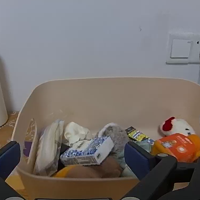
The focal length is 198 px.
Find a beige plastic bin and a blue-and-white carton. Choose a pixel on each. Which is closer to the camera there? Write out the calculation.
Beige plastic bin: pixel (115, 93), depth: about 34.6 cm
Blue-and-white carton: pixel (87, 152), depth: about 24.3 cm
Compare the depths: 24.3 < 34.6
Closer to the camera: blue-and-white carton
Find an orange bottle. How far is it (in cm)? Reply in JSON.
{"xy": [178, 146], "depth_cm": 25.6}
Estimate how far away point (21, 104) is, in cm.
47.0
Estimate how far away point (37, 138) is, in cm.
30.5
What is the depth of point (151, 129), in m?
0.38
